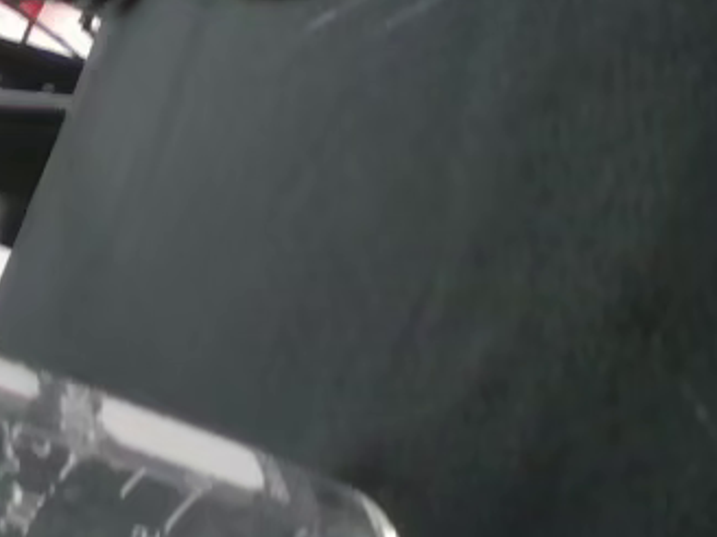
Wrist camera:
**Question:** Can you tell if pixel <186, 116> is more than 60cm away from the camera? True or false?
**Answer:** False

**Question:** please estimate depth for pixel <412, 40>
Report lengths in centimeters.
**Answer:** 25.7cm

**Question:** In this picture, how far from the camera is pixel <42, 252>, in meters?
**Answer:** 0.584m

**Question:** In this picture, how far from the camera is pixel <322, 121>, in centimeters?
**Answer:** 28.9cm

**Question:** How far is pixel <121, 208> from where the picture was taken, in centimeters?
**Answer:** 46.0cm

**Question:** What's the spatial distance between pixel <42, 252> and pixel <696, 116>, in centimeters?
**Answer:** 46.6cm

